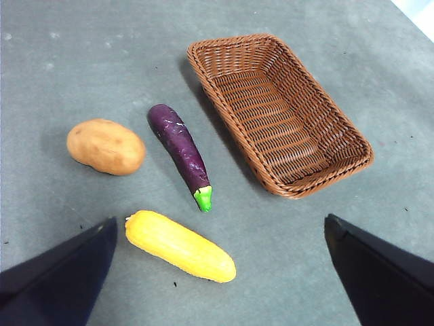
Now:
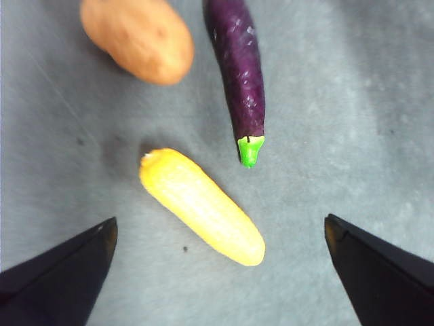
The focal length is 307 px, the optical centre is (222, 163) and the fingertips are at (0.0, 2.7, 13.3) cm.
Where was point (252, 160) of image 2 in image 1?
[208, 205]
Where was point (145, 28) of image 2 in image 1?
[107, 140]
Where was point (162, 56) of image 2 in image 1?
[121, 153]
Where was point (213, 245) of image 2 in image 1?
[193, 271]
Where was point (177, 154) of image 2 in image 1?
[147, 211]
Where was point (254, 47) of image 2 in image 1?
[185, 132]
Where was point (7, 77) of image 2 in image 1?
[27, 198]
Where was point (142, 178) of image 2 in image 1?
[127, 235]
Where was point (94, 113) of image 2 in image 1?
[88, 206]
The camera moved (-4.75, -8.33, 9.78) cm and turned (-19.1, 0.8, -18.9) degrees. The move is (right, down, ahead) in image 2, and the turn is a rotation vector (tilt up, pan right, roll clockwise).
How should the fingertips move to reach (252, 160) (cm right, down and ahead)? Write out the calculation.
Same point in image 1: (208, 205)
Lens distortion: small
Corrected for the turn = (208, 205) rotated by (19.1, -0.8, 18.9) degrees = (208, 96)
Disparity in y = 96 - 160 = -64 px
Pixels from centre = 96 - 163 = -67 px
Depth = (focal length × move down - pixels from centre × move ahead) / disparity = (307 × (-8.33) - (-67) × 9.78) / (-64) = (-2557.31 - (-655.26)) / (-64) = -1902.05 / (-64) = 29.7 cm
Right of the camera = (x - centre x) × depth / focal length = (252 - 222) × 29.7 / 307 = 2.9 cm
Down from the camera = (y - centre y) × depth / focal length = (160 - 163) × 29.7 / 307 = -0.3 cm
From the fingertips = (right, down, depth) - fingertips = (2.9, -0.3, 29.7) - (0.0, 2.7, 13.3) = (2.9, -3.0, 16.4) cm
Between the fingers? no
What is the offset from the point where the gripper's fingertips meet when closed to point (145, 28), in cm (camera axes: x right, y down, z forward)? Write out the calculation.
Same point in image 1: (107, 140)
Lens distortion: small
Corrected for the turn = (107, 140) rotated by (19.1, -0.8, 18.9) degrees = (123, -11)
Disparity in y = -11 - 28 = -39 px
Pixels from centre = -11 - 163 = -174 px
Depth = (focal length × move down - pixels from centre × move ahead) / disparity = (307 × (-8.33) - (-174) × 9.78) / (-39) = (-2557.31 - (-1701.72)) / (-39) = -855.59 / (-39) = 21.9 cm
Right of the camera = (x - centre x) × depth / focal length = (145 - 222) × 21.9 / 307 = -5.5 cm
Down from the camera = (y - centre y) × depth / focal length = (28 - 163) × 21.9 / 307 = -9.6 cm
From the fingertips = (right, down, depth) - fingertips = (-5.5, -9.6, 21.9) - (0.0, 2.7, 13.3) = (-5.5, -12.3, 8.6) cm
Between the fingers? no
